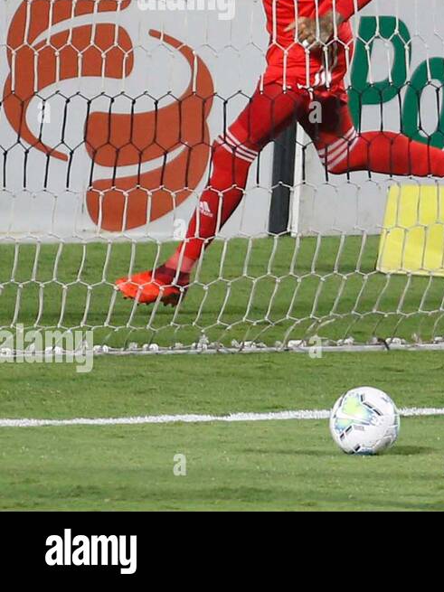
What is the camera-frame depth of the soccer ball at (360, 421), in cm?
1171.1
